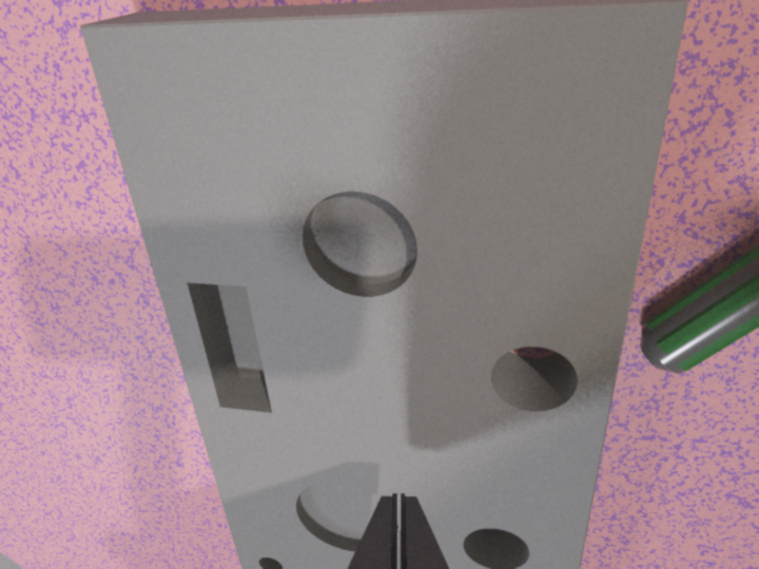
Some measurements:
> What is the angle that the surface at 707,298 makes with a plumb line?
roughly 22 degrees
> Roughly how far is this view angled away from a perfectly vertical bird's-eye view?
roughly 34 degrees
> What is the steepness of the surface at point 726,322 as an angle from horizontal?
roughly 9 degrees
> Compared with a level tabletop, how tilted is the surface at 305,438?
roughly 0 degrees
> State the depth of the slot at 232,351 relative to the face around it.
roughly 0.013 meters
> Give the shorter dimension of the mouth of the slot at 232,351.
roughly 0.015 meters
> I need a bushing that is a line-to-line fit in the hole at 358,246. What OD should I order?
roughly 0.025 meters
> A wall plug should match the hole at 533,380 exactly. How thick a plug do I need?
roughly 0.019 meters
